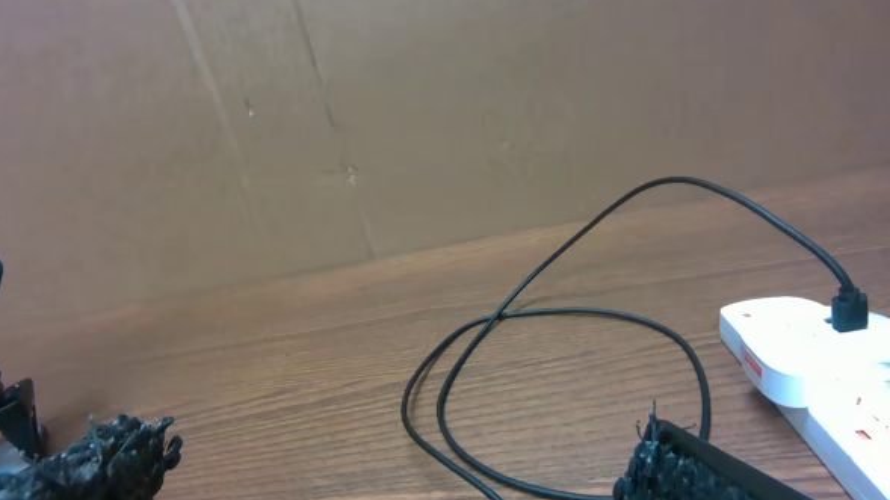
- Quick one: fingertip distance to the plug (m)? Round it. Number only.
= 0.29
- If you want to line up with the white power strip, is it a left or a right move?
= right
